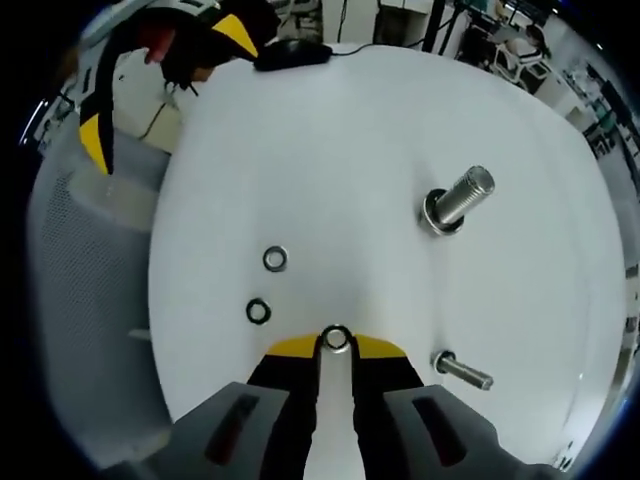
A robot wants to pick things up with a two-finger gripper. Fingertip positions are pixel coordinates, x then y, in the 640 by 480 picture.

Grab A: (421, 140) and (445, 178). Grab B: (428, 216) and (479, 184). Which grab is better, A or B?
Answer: B

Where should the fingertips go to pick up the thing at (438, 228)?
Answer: [[423, 171], [488, 234]]

